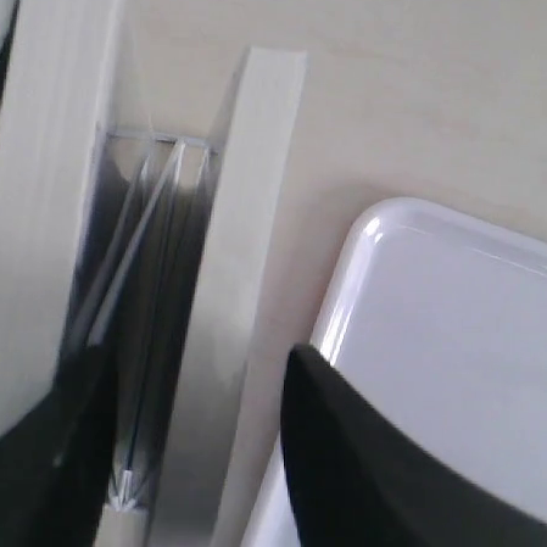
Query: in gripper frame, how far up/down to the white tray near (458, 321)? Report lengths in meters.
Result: down 0.080 m
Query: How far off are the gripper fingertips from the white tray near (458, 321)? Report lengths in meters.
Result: 0.229 m
